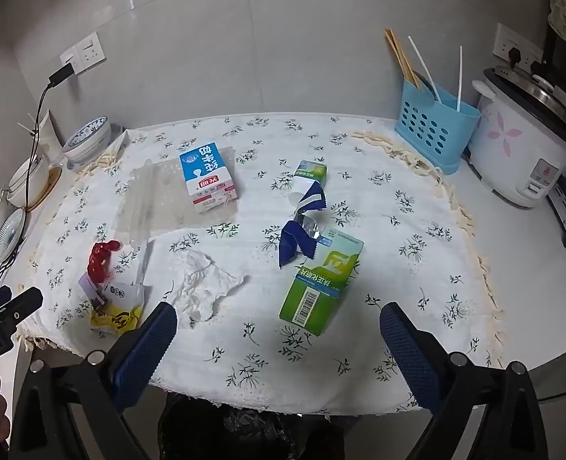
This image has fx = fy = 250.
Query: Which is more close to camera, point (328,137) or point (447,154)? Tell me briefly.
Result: Of point (328,137) and point (447,154), nearest the camera position is point (447,154).
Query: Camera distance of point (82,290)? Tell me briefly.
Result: In camera coordinates, point (82,290) has a depth of 29.6 cm.
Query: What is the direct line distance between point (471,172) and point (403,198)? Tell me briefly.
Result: The Euclidean distance from point (471,172) to point (403,198) measures 21.5 cm.
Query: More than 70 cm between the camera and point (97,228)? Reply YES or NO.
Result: NO
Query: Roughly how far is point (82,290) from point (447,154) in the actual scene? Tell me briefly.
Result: A straight line from point (82,290) to point (447,154) would be 66.1 cm long.
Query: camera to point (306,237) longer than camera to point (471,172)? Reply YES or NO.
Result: NO
